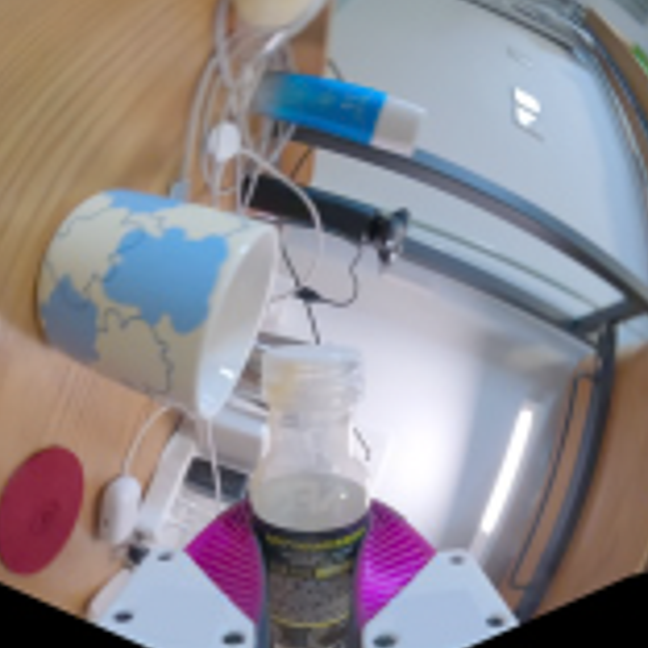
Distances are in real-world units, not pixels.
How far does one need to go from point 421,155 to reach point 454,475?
41.4cm

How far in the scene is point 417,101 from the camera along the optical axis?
2.018 feet

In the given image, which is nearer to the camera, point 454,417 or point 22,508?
point 22,508

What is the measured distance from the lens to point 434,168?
1.016 feet

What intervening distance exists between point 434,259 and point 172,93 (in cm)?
40.8

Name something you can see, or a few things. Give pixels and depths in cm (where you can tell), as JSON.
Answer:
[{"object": "small clear bottle", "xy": [313, 513]}, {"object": "pink round disc", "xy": [39, 513], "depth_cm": 12.8}, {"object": "wooden table", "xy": [31, 180], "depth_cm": 8.9}]

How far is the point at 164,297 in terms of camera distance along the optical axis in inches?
4.10

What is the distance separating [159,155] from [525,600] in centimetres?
59.7

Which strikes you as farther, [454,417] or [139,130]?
[454,417]

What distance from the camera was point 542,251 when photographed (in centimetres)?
55.8

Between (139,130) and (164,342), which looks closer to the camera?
(164,342)

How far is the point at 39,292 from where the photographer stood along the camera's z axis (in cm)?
11.0

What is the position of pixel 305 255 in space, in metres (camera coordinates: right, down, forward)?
(-0.026, -0.097, 0.507)

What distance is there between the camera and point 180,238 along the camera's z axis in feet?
0.36

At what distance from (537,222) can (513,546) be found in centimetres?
48.2

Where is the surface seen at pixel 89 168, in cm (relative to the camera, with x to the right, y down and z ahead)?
(-9.8, -6.9, 12.0)

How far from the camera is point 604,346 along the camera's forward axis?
0.39 meters

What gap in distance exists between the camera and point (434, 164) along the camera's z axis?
311 mm
